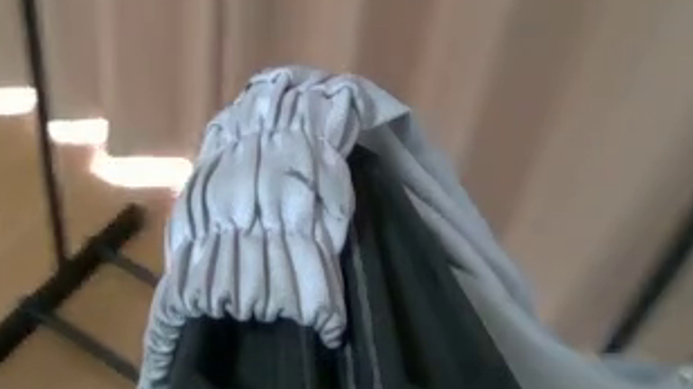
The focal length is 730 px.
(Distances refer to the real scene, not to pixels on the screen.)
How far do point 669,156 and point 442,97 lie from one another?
0.294 m

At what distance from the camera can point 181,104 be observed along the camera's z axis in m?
1.225

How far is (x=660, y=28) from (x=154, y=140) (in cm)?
83.4

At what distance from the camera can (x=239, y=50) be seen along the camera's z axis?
3.647 ft

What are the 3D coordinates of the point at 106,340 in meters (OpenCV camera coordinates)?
(-0.379, 0.232, 1.125)

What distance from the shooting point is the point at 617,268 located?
112.8cm

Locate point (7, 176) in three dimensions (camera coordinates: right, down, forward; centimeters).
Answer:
(-64.0, -3.4, 132.4)

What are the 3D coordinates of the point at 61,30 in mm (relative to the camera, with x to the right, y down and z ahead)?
(-493, -285, 1223)

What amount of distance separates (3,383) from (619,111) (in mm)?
938

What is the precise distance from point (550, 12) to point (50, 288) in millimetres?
842

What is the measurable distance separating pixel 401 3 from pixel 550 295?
54.5cm

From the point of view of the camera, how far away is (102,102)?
1327 mm

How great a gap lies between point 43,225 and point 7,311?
18.2cm

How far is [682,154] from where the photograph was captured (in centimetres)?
97.3

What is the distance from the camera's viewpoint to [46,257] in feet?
3.968

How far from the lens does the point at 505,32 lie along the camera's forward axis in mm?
945

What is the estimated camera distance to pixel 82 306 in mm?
1159

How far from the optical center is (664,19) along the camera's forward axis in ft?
2.851
